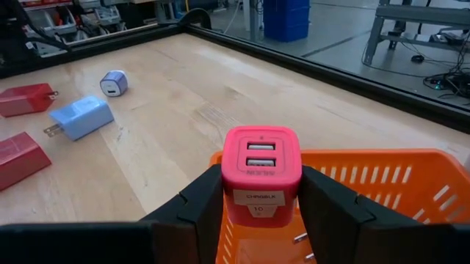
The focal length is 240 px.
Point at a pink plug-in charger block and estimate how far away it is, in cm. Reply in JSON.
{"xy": [261, 162], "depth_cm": 10.1}
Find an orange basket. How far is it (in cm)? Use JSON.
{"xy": [413, 180], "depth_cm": 16.0}
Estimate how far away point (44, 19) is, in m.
1.737
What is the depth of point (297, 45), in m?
3.058
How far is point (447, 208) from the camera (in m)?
0.139
